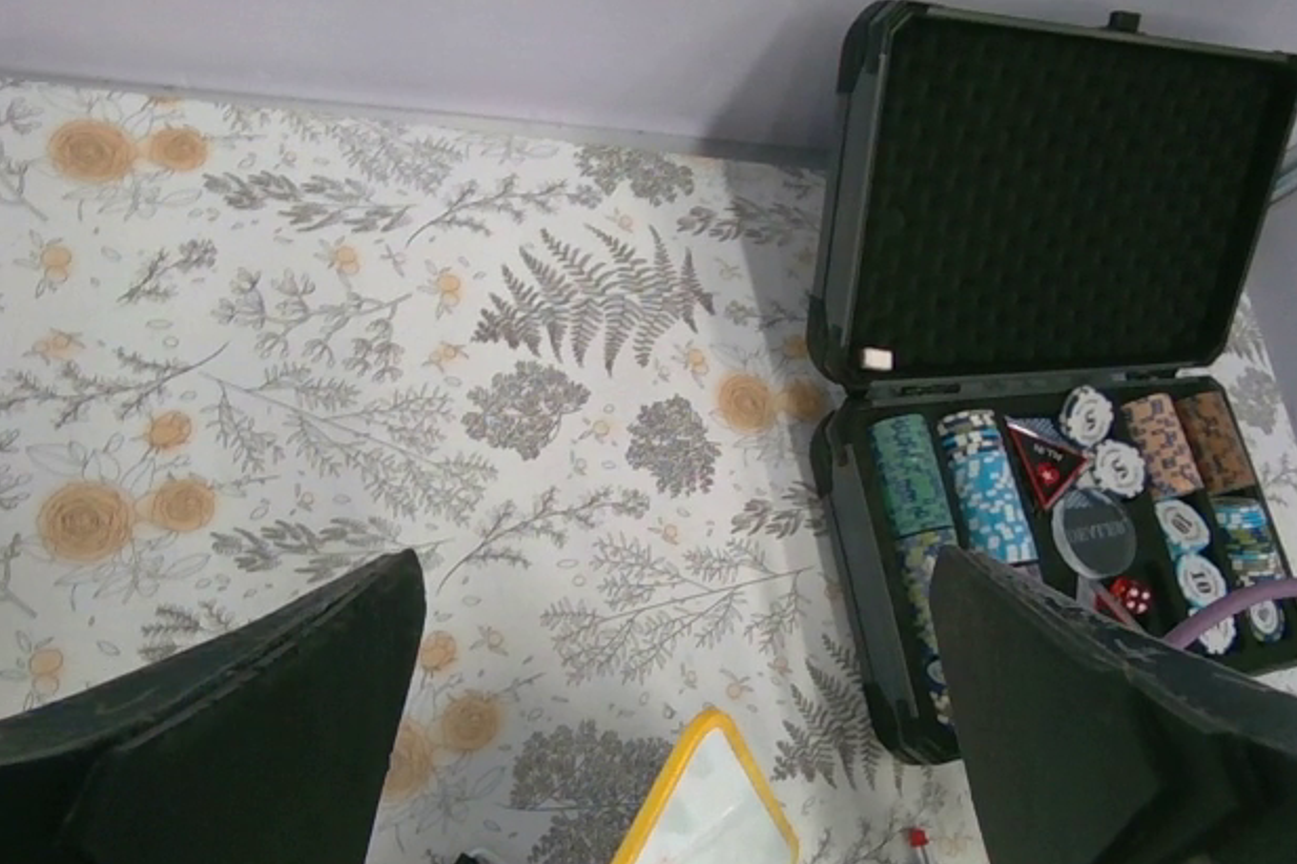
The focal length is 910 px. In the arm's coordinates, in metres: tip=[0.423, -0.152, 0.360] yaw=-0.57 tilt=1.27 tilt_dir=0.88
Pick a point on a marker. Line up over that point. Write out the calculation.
Marker: at (917, 835)
Going straight down, the gripper lands at: (435, 726)
Gap right in the image ≈ 0.275 m
Gap up in the image ≈ -0.052 m
Image right, in the arm's axes = (cos(yaw), sin(yaw)) = (cos(-0.57), sin(-0.57)) = (0.842, -0.540)
Image up, in the arm's axes = (-sin(yaw), cos(yaw)) = (0.540, 0.842)
Move = gap right * image right + gap up * image up = 0.275 * (0.842, -0.540) + (-0.052) * (0.540, 0.842) = (0.203, -0.192) m
Goal = tip + move = (0.423, -0.152) + (0.203, -0.192) = (0.626, -0.344) m
Distance to move = sqrt(0.203^2 + (-0.192)^2) = 0.279 m
Lined up before the move (within 0.02 m)? 0.279 >= 0.02, so no
